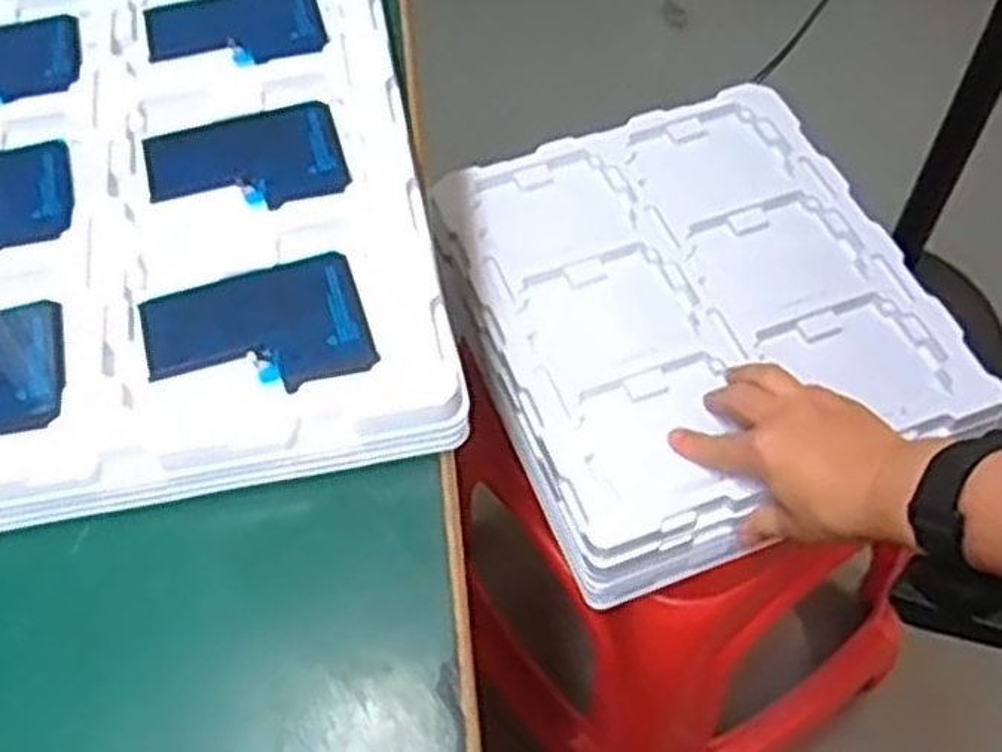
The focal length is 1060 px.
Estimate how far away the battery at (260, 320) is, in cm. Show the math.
Edge pixels: (147, 364), (364, 311)
Actual span ≈ 9.2 cm
Apparent span = √((364 − 147)² + (364 − 311)²) = 223 px
Depth = focal length × actual span ÷ apparent span = 1060 × 9.2 ÷ 223 = 43.7 cm
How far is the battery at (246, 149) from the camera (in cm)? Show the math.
Edge pixels: (149, 185), (340, 145)
Actual span ≈ 9.1 cm
Apparent span = √((340 − 149)² + (185 − 145)²) = 195 px
Depth = focal length × actual span ÷ apparent span = 1060 × 9.1 ÷ 195 = 49.5 cm
